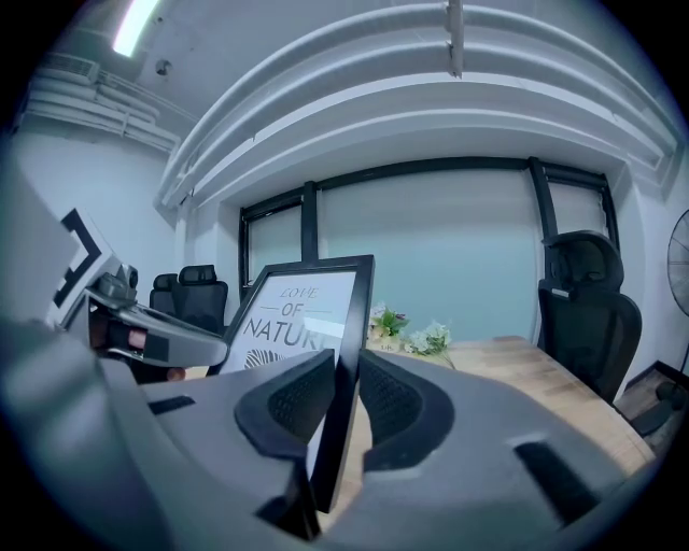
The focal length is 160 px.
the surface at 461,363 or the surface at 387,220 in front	The surface at 461,363.
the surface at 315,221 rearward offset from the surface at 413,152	39.6 cm.
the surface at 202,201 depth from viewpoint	151.4 cm.
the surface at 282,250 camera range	140.9 cm.
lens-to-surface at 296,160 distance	92.9 cm.
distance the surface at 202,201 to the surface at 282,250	136.6 cm.
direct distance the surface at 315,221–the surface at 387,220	54.2 cm.
